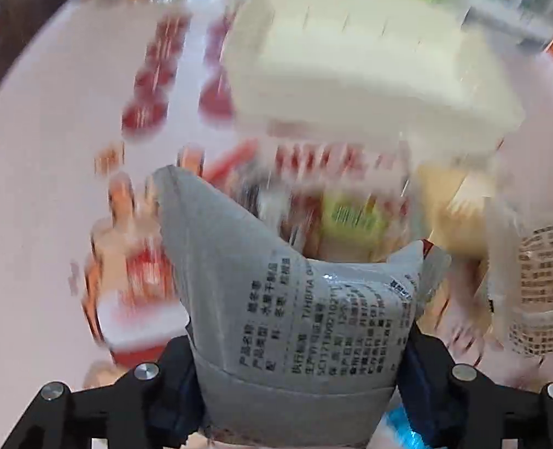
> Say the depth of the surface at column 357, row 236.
29 cm
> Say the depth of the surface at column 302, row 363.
8 cm
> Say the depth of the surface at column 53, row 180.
31 cm
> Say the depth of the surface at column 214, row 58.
41 cm
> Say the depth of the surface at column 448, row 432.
6 cm
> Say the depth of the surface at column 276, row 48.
42 cm
